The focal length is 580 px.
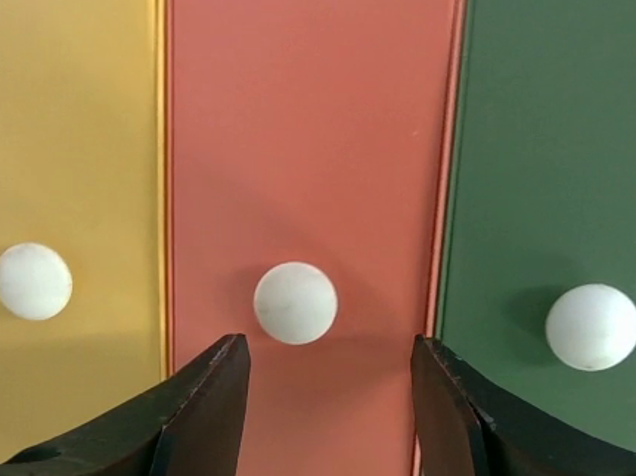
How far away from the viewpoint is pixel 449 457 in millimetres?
98

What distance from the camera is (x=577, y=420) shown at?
5.69 inches

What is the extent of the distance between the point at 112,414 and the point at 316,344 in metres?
0.07

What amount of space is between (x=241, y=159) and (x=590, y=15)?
87 millimetres

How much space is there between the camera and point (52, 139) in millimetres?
153

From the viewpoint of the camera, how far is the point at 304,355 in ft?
0.50

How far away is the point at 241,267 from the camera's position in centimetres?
15.1

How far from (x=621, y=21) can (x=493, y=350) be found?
8.1 centimetres

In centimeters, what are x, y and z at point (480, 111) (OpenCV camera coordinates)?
(3.8, -2.9, 13.6)

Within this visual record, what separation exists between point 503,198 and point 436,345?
3.9 centimetres

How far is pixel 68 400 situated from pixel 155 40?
10.3cm

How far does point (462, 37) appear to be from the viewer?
5.27 inches

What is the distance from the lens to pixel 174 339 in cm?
15.9

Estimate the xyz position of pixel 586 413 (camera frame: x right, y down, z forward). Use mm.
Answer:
(68, 45, 144)

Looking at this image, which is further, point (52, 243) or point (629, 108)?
point (52, 243)

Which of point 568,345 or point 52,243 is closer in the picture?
point 568,345

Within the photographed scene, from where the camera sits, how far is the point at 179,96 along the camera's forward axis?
146 millimetres

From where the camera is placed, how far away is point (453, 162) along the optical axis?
0.14 metres

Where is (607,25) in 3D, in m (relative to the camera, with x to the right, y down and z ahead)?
(0.064, -0.047, 0.129)

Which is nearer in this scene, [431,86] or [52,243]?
[431,86]

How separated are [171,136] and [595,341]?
114 millimetres
